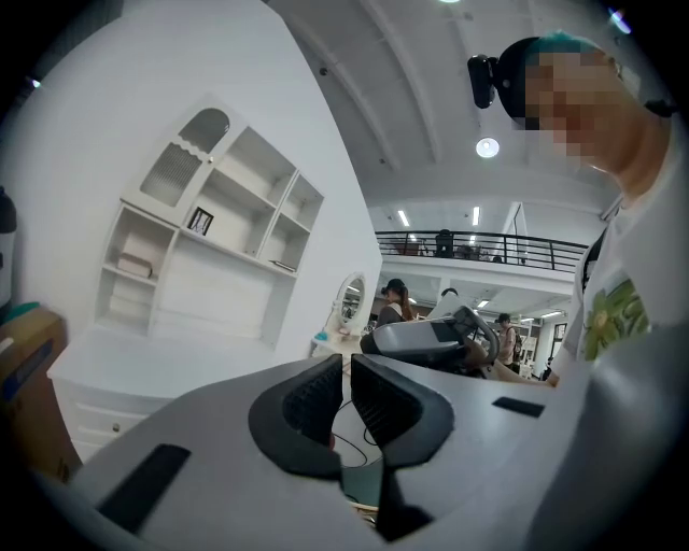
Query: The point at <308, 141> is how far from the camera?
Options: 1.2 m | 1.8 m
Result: 1.2 m
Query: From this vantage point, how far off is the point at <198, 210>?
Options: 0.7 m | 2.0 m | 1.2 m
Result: 0.7 m
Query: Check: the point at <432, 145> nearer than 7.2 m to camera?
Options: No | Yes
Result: Yes
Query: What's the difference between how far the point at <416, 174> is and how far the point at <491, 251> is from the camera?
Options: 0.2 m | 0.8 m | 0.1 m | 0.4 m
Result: 0.8 m
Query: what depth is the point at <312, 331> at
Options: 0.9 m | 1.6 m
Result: 1.6 m
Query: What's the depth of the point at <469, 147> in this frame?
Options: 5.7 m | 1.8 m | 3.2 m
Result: 3.2 m
